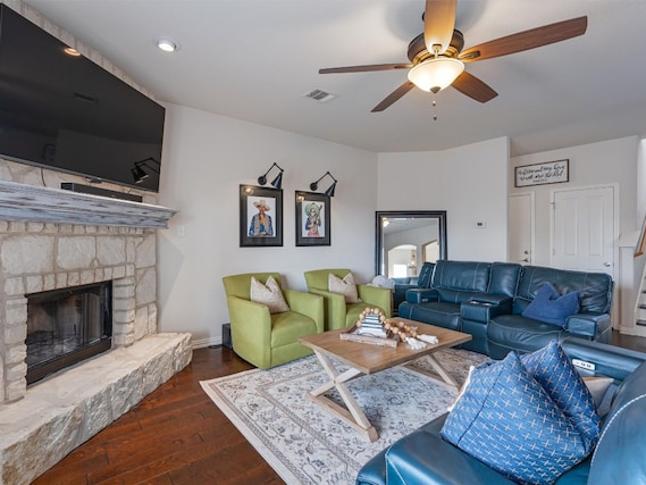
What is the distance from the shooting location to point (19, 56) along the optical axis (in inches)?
68.5

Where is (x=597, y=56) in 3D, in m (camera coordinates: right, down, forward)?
(2.07, -1.41, 2.55)

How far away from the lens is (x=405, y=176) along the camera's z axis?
535 cm

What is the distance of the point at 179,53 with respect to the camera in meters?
2.44

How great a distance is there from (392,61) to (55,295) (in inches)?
122

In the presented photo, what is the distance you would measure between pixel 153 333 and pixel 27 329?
1123 millimetres

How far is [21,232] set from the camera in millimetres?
1904

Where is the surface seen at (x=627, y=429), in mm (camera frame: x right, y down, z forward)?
(629, 388, 703)

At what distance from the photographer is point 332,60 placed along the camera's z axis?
2551 mm

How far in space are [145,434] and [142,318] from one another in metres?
1.21

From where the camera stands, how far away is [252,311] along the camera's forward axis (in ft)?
9.76

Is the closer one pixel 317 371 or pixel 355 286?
pixel 317 371

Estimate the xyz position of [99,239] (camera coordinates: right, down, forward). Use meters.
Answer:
(-1.78, -0.03, 2.50)

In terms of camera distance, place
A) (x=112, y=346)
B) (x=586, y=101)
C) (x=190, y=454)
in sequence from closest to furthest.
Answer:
(x=190, y=454) < (x=112, y=346) < (x=586, y=101)

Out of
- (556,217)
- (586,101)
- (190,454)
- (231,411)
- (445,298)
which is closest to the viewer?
(190,454)

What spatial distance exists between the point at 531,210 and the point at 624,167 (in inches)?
47.0

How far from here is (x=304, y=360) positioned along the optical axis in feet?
10.5

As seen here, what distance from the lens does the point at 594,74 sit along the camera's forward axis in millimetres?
2835

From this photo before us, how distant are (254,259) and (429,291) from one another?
229 cm

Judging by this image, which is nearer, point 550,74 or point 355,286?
point 550,74

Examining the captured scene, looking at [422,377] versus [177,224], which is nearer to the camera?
[422,377]

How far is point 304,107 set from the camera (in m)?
3.47

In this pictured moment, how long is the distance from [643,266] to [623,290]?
619mm
